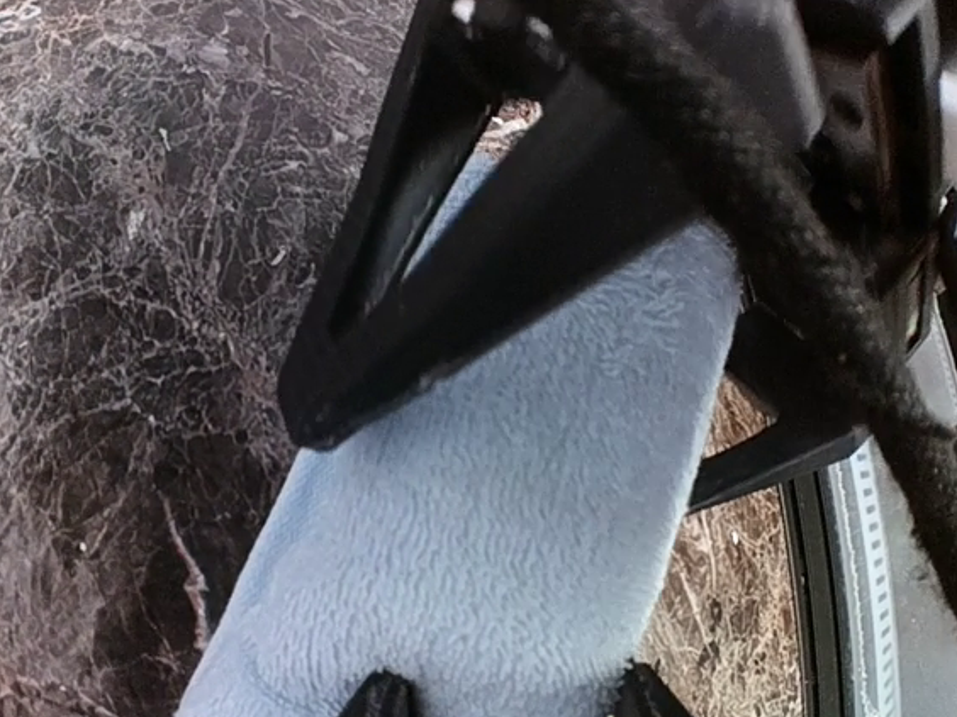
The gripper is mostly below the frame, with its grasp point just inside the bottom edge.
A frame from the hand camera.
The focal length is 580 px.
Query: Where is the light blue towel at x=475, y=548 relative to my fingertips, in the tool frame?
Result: left 6 millimeters, up 27 millimeters and forward 9 millimeters
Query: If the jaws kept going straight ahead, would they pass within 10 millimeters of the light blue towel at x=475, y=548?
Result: no
